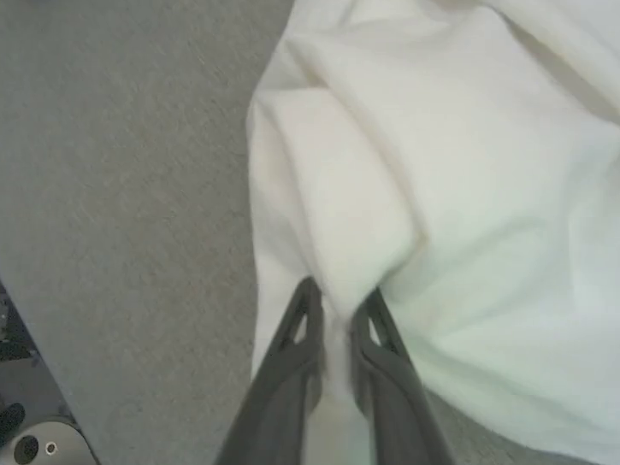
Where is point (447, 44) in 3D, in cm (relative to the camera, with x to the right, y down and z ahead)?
(4.7, -6.4, 14.4)

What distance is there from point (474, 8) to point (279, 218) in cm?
11.0

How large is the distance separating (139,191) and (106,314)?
0.05 metres

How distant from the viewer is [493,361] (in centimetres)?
11.9

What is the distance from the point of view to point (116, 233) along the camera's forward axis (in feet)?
0.59

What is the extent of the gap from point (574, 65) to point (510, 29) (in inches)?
1.02

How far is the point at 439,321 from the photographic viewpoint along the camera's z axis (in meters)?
0.12

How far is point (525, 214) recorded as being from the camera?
119 mm

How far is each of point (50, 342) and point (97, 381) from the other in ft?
0.09

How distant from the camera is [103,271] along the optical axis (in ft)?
0.58

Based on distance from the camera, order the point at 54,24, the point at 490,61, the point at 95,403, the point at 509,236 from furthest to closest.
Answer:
the point at 54,24
the point at 95,403
the point at 490,61
the point at 509,236

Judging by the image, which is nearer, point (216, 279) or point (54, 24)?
point (216, 279)

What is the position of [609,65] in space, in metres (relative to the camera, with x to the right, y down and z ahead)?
(0.099, -0.055, 0.137)

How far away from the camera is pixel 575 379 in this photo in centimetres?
11.9

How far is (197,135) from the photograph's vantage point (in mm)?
186

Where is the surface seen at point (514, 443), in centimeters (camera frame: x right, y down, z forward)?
(6.7, 6.9, 13.3)

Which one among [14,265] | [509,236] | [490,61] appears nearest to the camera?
[509,236]

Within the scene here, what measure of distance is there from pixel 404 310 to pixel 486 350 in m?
0.03

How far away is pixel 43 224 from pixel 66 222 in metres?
0.01

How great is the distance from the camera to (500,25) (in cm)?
14.9

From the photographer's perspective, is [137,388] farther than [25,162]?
No

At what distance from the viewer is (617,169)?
0.13 meters

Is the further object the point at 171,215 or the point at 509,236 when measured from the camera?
the point at 171,215
